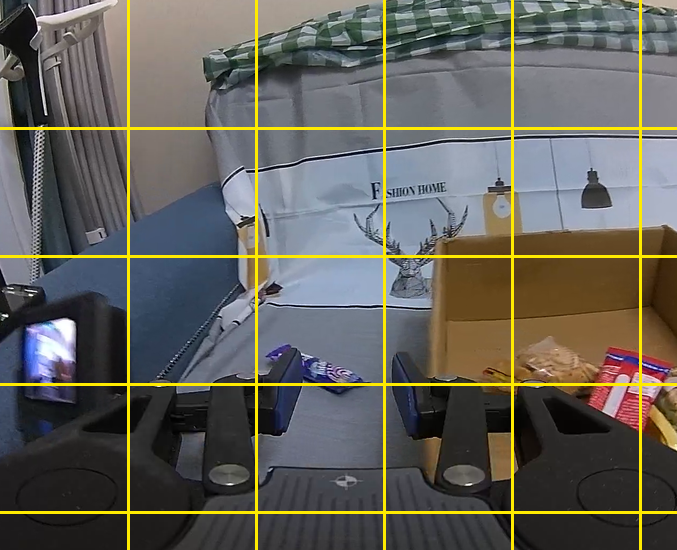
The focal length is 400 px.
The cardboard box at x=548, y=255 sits 38 cm from the camera.
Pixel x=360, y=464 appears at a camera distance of 32 cm.
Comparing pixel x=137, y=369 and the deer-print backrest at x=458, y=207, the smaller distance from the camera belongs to pixel x=137, y=369.
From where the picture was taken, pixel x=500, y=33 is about 55 cm away.
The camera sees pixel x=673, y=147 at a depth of 49 cm.
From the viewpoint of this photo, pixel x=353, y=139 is 66 cm away.
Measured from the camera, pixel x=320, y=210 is 69 cm away.
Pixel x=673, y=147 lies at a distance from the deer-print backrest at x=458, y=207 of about 43 cm.
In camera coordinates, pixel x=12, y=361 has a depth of 25 cm.
